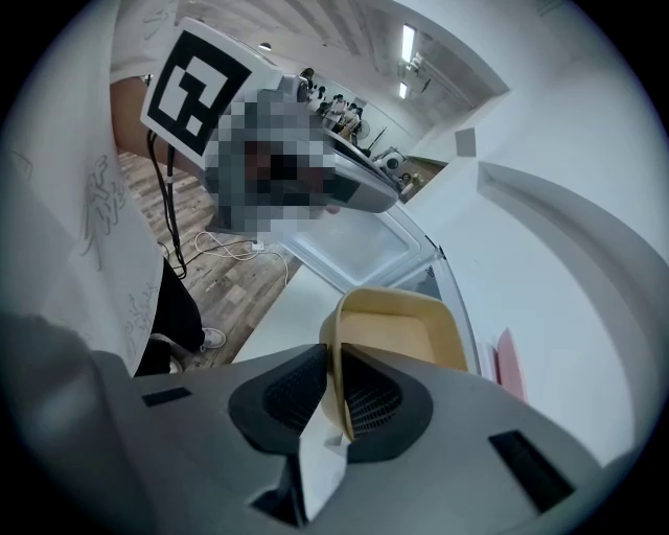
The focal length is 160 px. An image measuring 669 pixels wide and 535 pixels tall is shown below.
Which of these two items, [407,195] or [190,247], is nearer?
[190,247]

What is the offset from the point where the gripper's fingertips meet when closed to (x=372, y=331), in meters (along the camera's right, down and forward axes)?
(0.047, 0.014, 0.041)

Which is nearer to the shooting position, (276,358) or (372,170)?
(276,358)

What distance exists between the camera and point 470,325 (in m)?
0.16

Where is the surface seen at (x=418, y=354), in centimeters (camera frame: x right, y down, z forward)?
(9.4, 9.9, 14.7)

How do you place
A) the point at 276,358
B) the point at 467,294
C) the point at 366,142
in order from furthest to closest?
1. the point at 366,142
2. the point at 467,294
3. the point at 276,358

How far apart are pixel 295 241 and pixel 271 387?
0.33 m

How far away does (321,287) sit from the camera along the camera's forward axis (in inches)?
15.39

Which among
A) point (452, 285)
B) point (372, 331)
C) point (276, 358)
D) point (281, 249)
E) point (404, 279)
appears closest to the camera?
point (276, 358)

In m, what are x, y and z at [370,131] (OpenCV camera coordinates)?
(1.154, -4.107, 3.910)

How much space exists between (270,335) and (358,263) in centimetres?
23.6

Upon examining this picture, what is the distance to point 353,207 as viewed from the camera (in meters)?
0.11

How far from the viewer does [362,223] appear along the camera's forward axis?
0.29m

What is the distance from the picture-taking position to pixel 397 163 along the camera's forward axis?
2.25 metres

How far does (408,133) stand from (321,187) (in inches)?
226.06

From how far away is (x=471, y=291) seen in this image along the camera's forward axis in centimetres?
54.8

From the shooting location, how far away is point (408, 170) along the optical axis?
3.07 meters

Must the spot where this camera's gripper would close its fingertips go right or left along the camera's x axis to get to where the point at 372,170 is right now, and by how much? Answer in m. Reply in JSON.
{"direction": "right", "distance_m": 0.037}

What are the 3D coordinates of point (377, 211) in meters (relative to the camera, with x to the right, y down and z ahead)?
(0.037, -0.044, 0.124)

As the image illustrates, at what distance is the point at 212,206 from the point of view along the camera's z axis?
3.619 ft

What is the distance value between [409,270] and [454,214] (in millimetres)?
1054

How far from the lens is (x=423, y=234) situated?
0.832 feet

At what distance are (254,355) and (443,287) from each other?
338 mm

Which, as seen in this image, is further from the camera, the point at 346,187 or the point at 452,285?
the point at 452,285

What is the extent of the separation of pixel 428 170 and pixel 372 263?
8.674ft

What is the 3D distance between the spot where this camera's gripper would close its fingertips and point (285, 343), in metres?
0.21

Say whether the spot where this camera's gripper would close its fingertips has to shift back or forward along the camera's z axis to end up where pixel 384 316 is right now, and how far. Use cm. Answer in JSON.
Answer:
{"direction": "forward", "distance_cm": 5.1}
